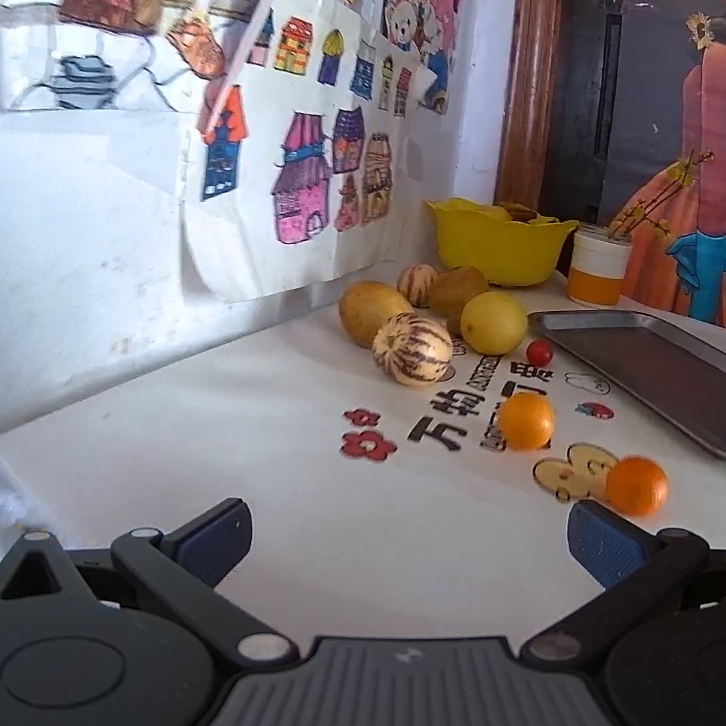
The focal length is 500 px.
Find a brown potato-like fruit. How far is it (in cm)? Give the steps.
Pixel: (374, 310)
Edges: (345, 330), (392, 285)
Apparent size = √((392 − 345)² + (330 − 285)²) = 65 px
True size ≈ 5.0 cm
Depth = focal length × true size ÷ apparent size = 500 × 5.0 ÷ 65 = 38.5 cm
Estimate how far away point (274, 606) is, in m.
0.159
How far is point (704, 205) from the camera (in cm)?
81.0
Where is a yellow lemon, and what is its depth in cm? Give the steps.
Pixel: (494, 322)
Edges: (459, 323), (528, 323)
Apparent size = 528 − 459 = 69 px
True size ≈ 5.8 cm
Depth = focal length × true size ÷ apparent size = 500 × 5.8 ÷ 69 = 42.0 cm
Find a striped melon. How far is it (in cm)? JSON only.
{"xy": [413, 347], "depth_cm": 31.3}
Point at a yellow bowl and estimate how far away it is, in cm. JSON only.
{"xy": [496, 243], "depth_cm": 58.5}
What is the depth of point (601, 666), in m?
0.057
